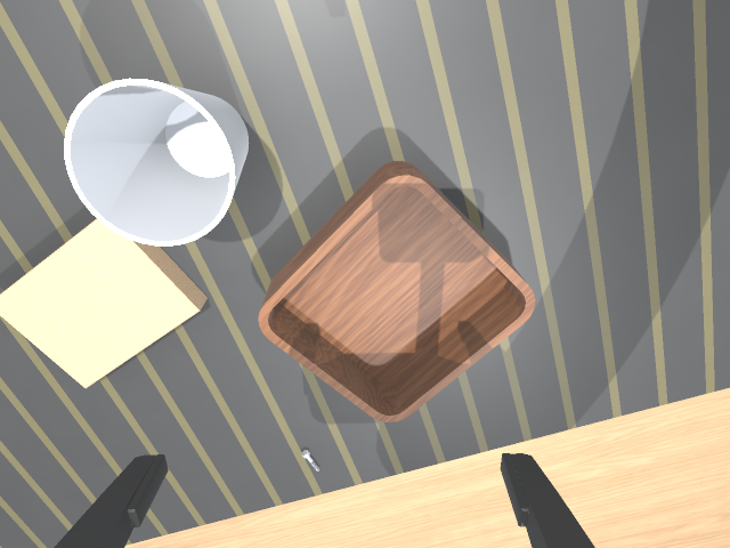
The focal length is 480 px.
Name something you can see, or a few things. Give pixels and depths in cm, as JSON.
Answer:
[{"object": "cup", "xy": [155, 159], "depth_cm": 31.9}, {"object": "box", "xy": [99, 301], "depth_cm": 36.3}, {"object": "bolt", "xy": [310, 460], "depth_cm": 45.8}, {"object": "tray", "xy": [395, 296], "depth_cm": 39.0}]

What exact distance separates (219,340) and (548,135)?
0.308 meters

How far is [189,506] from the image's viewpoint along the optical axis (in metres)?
0.486

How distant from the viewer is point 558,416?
0.451 m

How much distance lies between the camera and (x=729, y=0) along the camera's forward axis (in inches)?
12.26

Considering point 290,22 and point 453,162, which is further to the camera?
point 453,162

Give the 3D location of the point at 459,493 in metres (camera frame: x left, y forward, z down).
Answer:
(-0.268, 1.354, 0.626)

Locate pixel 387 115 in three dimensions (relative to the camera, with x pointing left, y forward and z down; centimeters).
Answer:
(-1.6, 33.5, -11.1)

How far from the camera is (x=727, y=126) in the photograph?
34.4 centimetres

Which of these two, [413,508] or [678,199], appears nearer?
[678,199]

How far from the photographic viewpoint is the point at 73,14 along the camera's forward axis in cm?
30.5

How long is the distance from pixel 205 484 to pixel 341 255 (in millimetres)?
283

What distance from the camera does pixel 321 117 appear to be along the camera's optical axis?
1.097 ft

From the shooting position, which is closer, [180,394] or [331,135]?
[331,135]

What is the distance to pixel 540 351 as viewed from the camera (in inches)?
16.53

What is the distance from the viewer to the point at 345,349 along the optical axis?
410 mm

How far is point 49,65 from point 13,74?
0.026 m

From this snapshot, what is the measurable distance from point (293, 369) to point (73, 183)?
235mm
